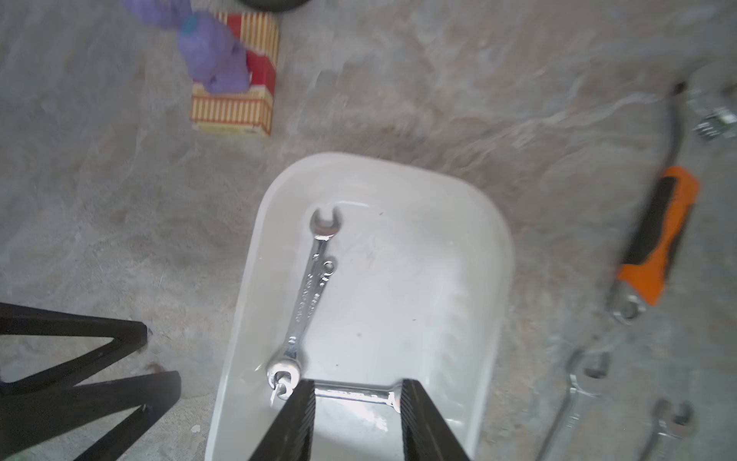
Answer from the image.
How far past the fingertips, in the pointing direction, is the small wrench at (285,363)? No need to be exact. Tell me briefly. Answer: It's 0.10m.
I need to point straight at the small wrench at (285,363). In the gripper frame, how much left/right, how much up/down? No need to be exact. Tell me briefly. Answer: It's 0.07m to the left and 0.11m down.
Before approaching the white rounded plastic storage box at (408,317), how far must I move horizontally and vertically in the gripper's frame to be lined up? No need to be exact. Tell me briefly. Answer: The gripper should go 0.04m to the right and 0.07m down.
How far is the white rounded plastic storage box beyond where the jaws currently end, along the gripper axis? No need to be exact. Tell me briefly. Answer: 0.11m ahead.
